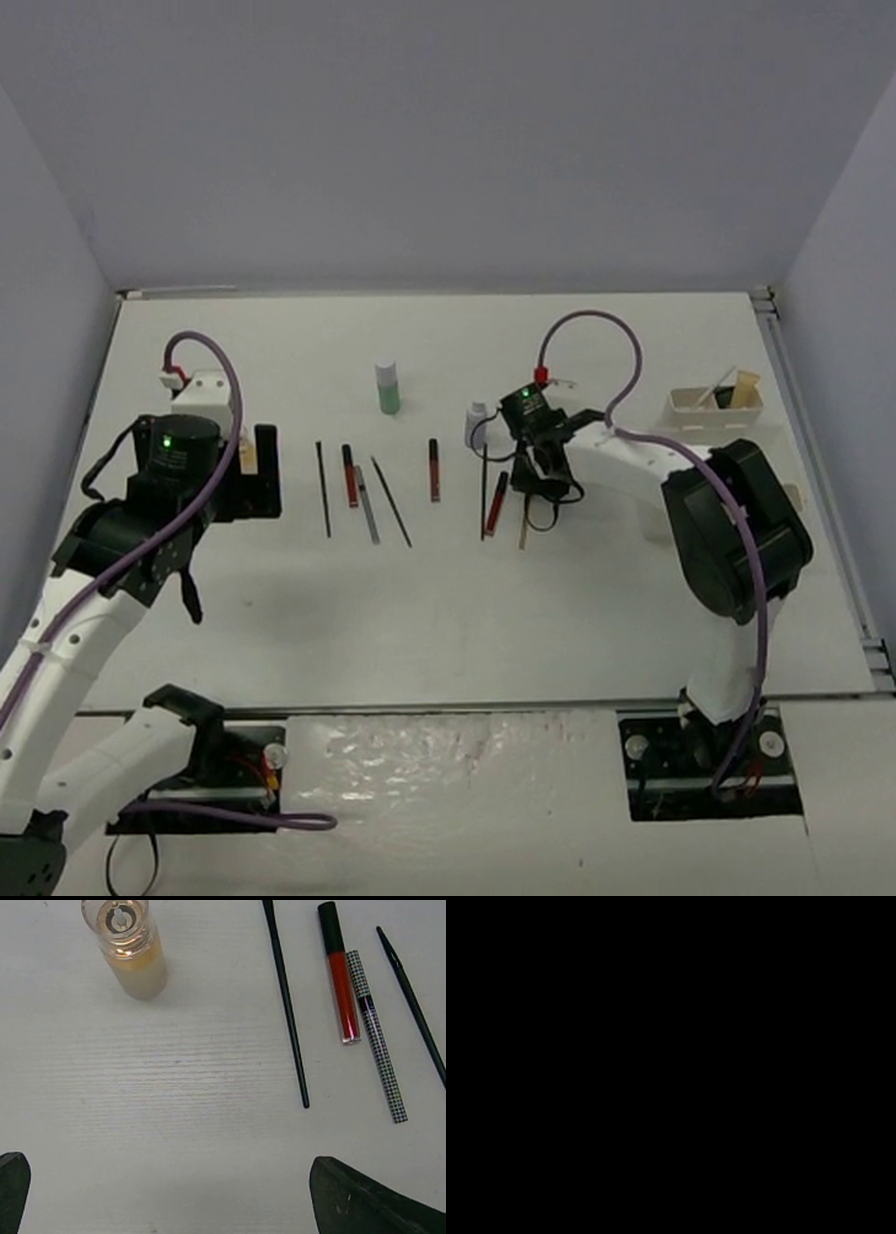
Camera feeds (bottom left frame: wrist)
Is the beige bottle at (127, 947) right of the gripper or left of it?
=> left
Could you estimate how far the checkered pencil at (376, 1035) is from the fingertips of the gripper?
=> 9.9in
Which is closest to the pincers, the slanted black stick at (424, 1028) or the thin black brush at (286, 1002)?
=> the thin black brush
